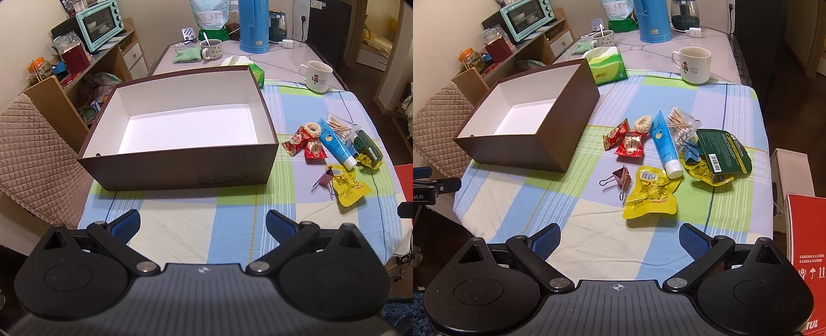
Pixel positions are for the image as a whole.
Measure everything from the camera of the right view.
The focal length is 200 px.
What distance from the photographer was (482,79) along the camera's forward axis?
81.9 cm

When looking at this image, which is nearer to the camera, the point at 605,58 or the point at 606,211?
the point at 606,211

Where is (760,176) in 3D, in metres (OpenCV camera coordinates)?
(0.260, 0.012, 0.303)

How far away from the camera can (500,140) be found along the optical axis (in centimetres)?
35.1

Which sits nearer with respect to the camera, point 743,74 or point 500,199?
point 500,199

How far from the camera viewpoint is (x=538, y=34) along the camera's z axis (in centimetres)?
108.5

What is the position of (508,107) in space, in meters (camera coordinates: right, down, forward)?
(-0.379, -0.216, 0.595)

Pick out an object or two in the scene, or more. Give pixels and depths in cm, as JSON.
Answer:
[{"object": "yellow packet", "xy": [652, 194], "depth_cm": 31.0}]

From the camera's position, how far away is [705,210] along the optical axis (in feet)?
0.987

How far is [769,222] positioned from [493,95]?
77.9cm

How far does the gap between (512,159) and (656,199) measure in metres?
0.321

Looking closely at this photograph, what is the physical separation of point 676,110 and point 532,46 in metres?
1.387

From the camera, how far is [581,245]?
310mm

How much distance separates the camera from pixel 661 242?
290 mm

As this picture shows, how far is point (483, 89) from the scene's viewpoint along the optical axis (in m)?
0.875

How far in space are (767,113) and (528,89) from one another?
171.3 cm

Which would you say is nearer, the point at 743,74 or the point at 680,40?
the point at 743,74

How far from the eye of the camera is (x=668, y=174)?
33.0 centimetres
